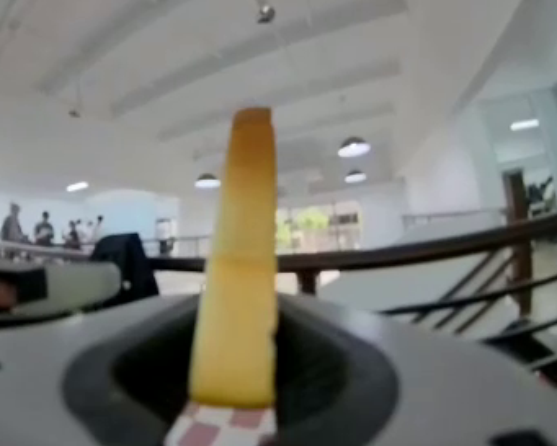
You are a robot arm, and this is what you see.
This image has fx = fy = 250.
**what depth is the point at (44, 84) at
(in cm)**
250.5 centimetres

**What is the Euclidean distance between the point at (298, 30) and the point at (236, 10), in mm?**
928 millimetres

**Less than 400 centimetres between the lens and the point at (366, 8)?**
yes

